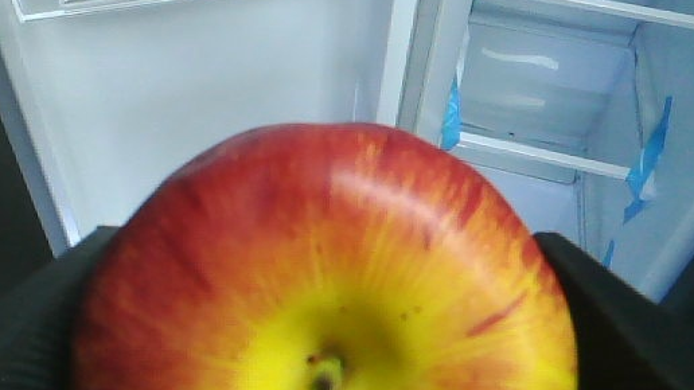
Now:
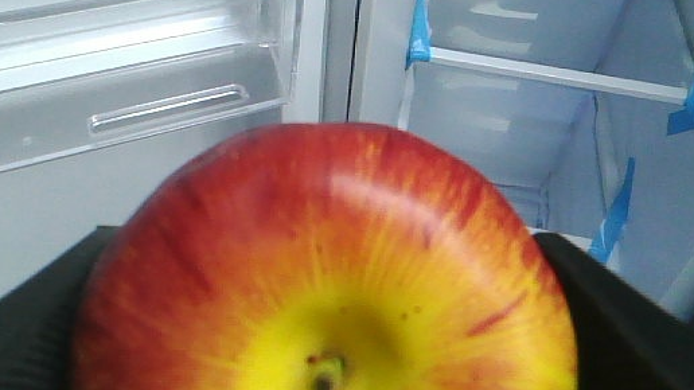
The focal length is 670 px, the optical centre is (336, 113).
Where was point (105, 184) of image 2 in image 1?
[248, 49]
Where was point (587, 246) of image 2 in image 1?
[624, 173]
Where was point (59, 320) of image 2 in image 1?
on the gripper
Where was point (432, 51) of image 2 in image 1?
out of view
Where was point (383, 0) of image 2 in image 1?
out of view
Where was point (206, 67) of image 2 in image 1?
out of view
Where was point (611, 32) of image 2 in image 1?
out of view
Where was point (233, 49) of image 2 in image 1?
out of view
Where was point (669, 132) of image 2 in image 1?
out of view
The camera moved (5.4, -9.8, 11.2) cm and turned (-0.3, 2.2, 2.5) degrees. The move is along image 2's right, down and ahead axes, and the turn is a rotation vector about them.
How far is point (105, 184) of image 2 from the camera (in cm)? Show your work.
Match in image 1: (248, 49)
Lens distortion: small
Corrected for the turn = (248, 49) rotated by (0.3, -2.2, -2.5) degrees = (219, 50)
Disparity in y = 50 - 184 = -134 px
Pixels from centre = 50 - 113 = -63 px
Depth = (focal length * move down - pixels from centre * move ahead) / disparity = (670 * (-9.8) - (-63) * 11.2) / (-134) = (-6566 - (-705.6)) / (-134) = -5860.4 / (-134) = 43.7 cm
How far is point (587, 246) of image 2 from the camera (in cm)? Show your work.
Match in image 1: (624, 173)
Lens distortion: small
Corrected for the turn = (624, 173) rotated by (0.3, -2.2, -2.5) degrees = (596, 157)
Disparity in y = 157 - 246 = -89 px
Pixels from centre = 157 - 113 = 44 px
Depth = (focal length * move down - pixels from centre * move ahead) / disparity = (670 * (-9.8) - 44 * 11.2) / (-89) = (-6566 - 492.8) / (-89) = -7058.8 / (-89) = 79.3 cm
